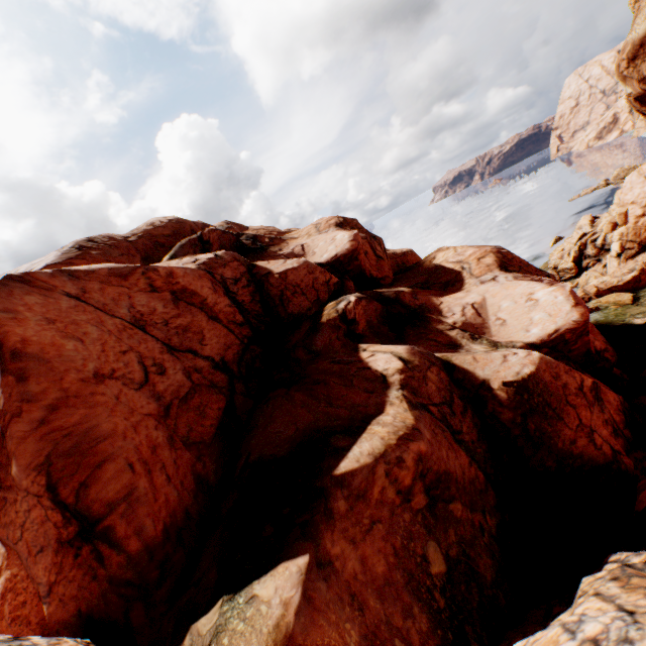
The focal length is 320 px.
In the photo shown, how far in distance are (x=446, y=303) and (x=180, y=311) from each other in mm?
17301

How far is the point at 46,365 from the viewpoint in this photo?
1063 centimetres

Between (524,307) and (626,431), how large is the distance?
25.7ft

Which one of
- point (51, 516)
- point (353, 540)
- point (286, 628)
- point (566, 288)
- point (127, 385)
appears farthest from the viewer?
point (566, 288)

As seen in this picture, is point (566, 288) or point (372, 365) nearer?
point (372, 365)

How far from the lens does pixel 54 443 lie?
962cm

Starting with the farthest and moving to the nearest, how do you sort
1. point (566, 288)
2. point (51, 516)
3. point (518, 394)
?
point (566, 288) → point (518, 394) → point (51, 516)

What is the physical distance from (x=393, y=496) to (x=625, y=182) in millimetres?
50599

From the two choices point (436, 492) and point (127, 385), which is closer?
point (436, 492)

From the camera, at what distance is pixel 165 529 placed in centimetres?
962

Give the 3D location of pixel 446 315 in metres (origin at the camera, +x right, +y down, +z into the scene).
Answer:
(8.17, -0.50, 21.34)

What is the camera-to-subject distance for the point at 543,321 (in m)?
18.2

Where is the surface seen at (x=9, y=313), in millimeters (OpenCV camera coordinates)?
(-10734, -328, 11062)

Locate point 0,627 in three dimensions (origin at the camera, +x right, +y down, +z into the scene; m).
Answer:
(-10.58, 9.99, 10.60)

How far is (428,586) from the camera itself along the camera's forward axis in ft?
27.1

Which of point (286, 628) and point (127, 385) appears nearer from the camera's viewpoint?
point (286, 628)

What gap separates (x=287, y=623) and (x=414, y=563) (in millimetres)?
4256

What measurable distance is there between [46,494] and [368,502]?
9.05 meters

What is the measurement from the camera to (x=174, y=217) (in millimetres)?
33312

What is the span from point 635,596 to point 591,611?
61cm

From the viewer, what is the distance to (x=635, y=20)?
928 inches

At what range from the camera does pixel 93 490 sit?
9281mm

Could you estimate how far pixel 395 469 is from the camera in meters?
9.70
